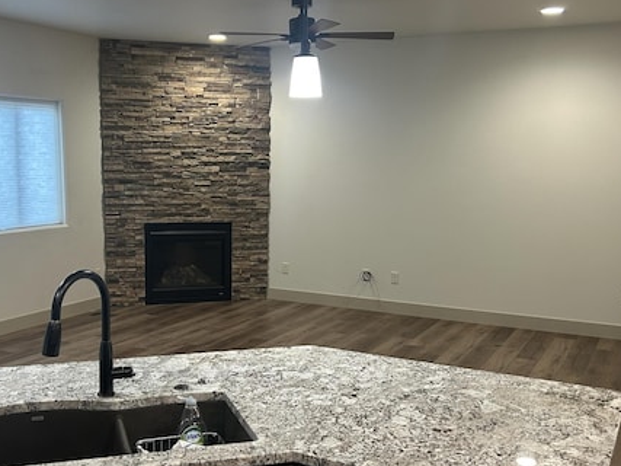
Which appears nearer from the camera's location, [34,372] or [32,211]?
[34,372]

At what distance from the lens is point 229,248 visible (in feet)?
24.3

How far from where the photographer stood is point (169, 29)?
6.19 m

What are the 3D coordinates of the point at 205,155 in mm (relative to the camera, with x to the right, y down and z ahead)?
(-1086, -805, 7186)

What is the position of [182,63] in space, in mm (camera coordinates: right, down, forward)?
(-1296, -1712, 7020)

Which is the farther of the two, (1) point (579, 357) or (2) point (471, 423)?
(1) point (579, 357)

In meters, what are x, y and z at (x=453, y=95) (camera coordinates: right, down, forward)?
(1.32, -1.28, 6.63)

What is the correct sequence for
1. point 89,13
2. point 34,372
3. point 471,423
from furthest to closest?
point 89,13
point 34,372
point 471,423

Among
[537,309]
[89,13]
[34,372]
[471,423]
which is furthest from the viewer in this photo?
[537,309]

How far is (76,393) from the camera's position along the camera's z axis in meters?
1.97

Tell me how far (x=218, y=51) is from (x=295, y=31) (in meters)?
3.47

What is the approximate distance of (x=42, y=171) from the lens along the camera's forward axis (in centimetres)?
633

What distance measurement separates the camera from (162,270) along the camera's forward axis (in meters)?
7.21

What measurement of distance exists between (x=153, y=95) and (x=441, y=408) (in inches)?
225

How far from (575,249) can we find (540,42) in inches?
71.6

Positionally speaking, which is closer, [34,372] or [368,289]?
[34,372]

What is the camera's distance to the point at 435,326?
21.4 ft

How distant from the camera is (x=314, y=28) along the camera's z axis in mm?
4224

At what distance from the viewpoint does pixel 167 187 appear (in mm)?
7086

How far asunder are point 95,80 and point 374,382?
5487 mm

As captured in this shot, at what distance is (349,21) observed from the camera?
225 inches

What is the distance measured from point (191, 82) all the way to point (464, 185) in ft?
9.50

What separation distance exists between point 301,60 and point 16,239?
14.0 ft
